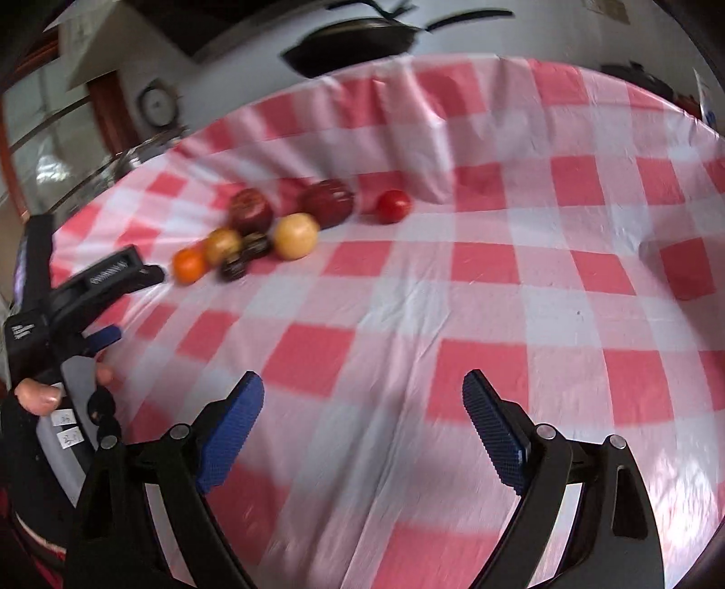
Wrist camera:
A bar sliding in from the left side of the image would reach which one last, the small orange at <190, 263> or the red tomato at <393, 205>?
The red tomato.
Would a small pan to the right move the small orange at <190, 263> closer to the edge of the picture?
Yes.
